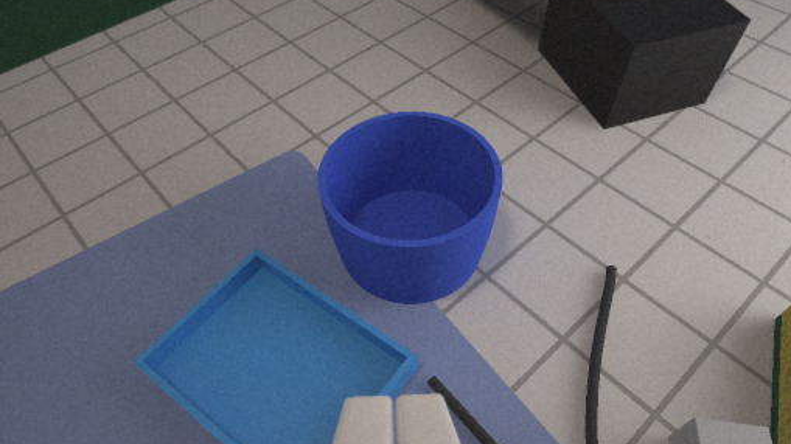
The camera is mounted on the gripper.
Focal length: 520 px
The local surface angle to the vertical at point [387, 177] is 6°.
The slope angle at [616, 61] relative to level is 90°.
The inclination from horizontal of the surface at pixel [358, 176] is 86°.
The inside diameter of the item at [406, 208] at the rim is 9 cm.
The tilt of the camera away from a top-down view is 39°.
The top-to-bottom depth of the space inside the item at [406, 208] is 6 cm.
